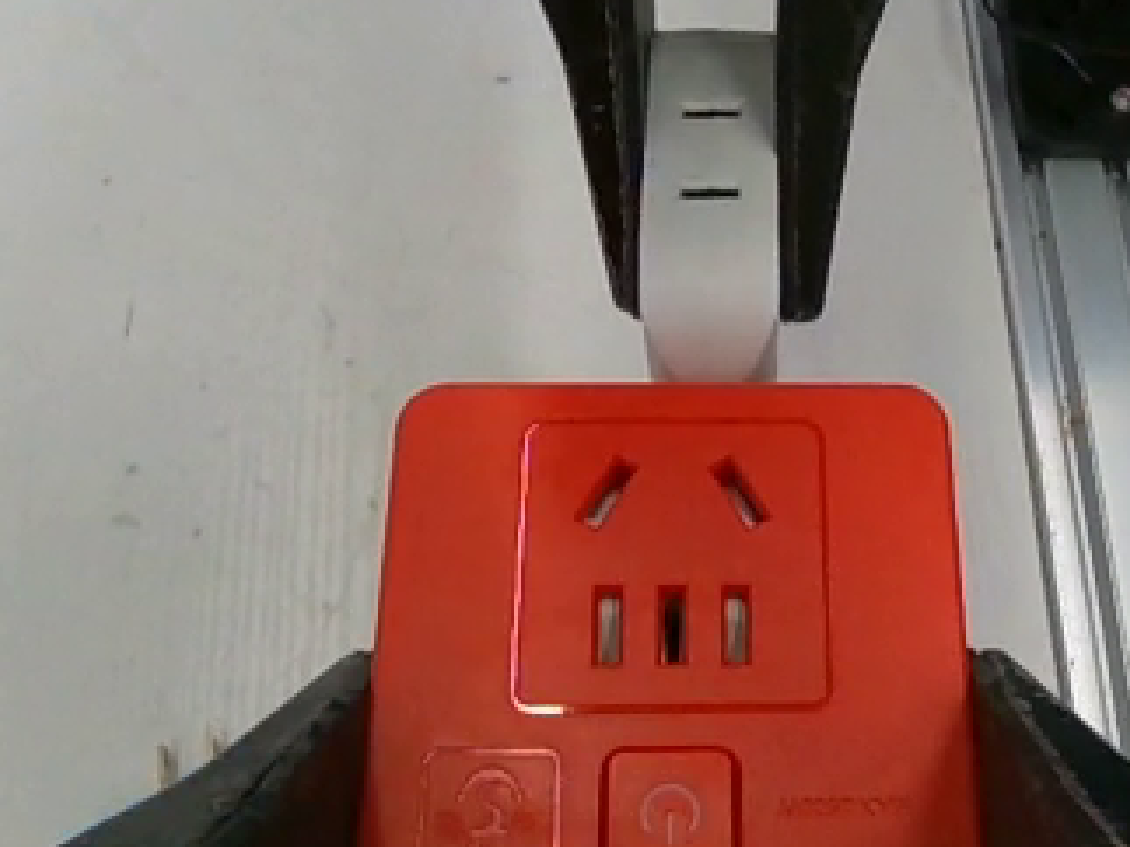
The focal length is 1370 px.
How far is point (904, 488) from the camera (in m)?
0.143
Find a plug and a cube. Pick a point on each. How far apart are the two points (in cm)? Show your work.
Plug: at (715, 246), depth ~ 16.0 cm
Cube: at (666, 677), depth ~ 13.4 cm
Difference across the image ~ 4.6 cm
Depth difference = 16.0 - 13.4 = 2.6 cm
Distance = sqrt(difference across the image**2 + depth difference**2) = sqrt(4.6**2 + 2.6**2) = 5.3 cm
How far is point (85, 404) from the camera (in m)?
0.394
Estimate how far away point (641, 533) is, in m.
0.140
